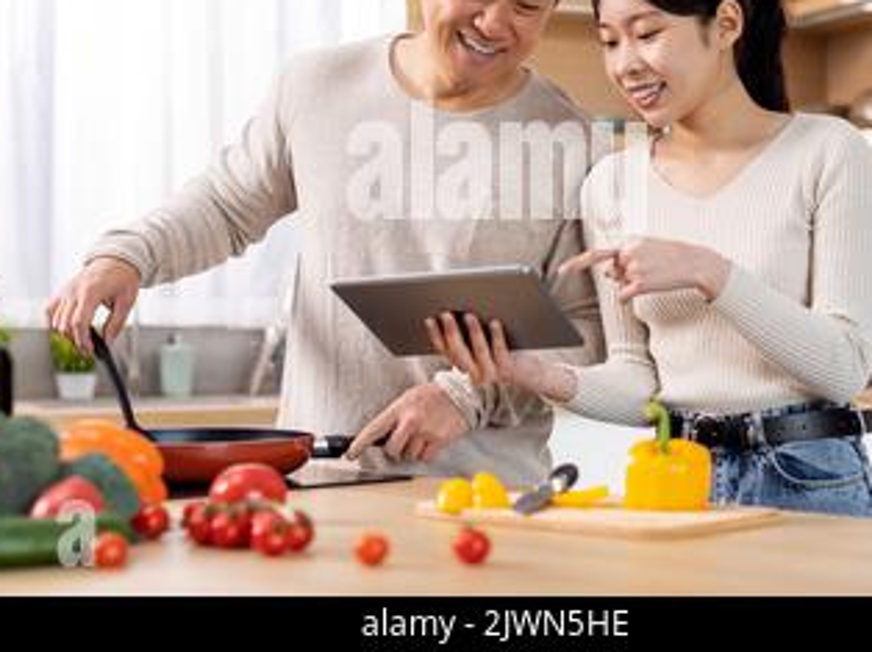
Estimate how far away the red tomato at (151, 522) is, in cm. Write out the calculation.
Endpoints: (131, 521), (170, 521)
True size ≈ 3.4 cm
Size in the image = 170 - 131 = 39 px
Focal length ≈ 1740 px
Depth = focal length × true size / size in the image = 1740 × 3.4 / 39 = 151.7 cm
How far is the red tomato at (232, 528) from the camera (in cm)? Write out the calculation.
Endpoints: (210, 530), (249, 530)
True size ≈ 3.3 cm
Size in the image = 249 - 210 = 39 px
Depth = focal length × true size / size in the image = 1740 × 3.3 / 39 = 147.2 cm
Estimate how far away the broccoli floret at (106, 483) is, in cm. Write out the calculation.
Endpoints: (66, 459), (134, 516)
True size ≈ 7.6 cm
Size in the image = √((134 - 66)² + (516 - 459)²) = 89 px
Depth = focal length × true size / size in the image = 1740 × 7.6 / 89 = 148.6 cm
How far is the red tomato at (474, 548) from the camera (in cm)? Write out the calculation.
Endpoints: (451, 546), (492, 546)
True size ≈ 3.3 cm
Size in the image = 492 - 451 = 41 px
Depth = focal length × true size / size in the image = 1740 × 3.3 / 41 = 140.0 cm
